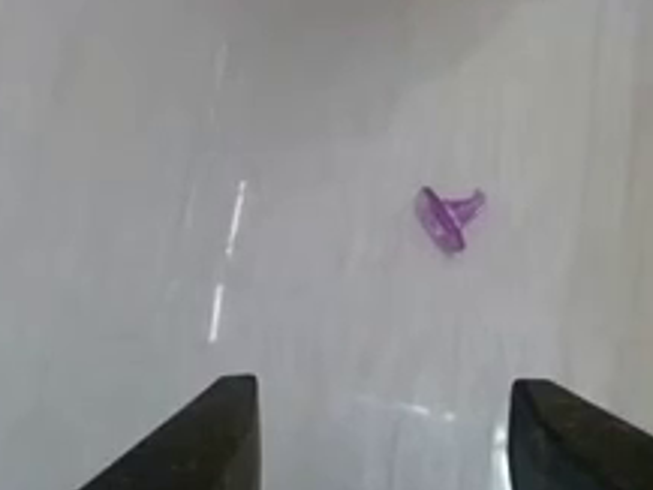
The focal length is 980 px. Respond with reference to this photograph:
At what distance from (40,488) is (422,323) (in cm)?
12.9

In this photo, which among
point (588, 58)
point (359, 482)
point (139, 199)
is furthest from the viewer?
point (588, 58)

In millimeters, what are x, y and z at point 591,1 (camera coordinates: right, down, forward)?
(95, -88, 353)

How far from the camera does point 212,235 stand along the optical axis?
31.8cm

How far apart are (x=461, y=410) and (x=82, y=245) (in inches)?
5.21

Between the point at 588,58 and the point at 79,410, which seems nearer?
the point at 79,410

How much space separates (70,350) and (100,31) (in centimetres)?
11.2

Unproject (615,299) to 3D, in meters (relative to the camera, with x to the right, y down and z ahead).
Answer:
(0.094, 0.018, 0.321)

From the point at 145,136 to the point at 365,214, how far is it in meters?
0.078

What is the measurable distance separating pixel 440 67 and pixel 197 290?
11.5 cm

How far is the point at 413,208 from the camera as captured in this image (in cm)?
32.5

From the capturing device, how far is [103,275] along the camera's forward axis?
312 millimetres

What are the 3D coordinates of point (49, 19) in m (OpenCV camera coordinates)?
(-0.097, -0.079, 0.337)

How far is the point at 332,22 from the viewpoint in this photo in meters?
0.343

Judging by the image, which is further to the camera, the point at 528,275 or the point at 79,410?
the point at 528,275

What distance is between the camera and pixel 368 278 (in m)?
0.318

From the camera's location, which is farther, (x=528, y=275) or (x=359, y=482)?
(x=528, y=275)

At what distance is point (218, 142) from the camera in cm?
32.7

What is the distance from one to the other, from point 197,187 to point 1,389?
0.293 feet

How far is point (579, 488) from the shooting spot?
8.6 cm

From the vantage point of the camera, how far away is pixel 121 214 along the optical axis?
12.52 inches

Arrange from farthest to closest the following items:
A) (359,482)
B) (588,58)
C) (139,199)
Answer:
(588,58) → (139,199) → (359,482)

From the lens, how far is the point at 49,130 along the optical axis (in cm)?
32.5
